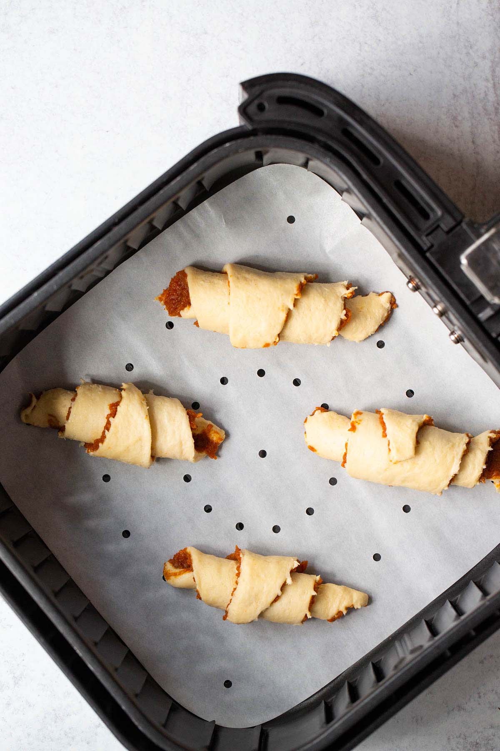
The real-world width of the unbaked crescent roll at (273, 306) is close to 3.5 centimeters.
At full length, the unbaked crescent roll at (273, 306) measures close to 11.2 centimeters.
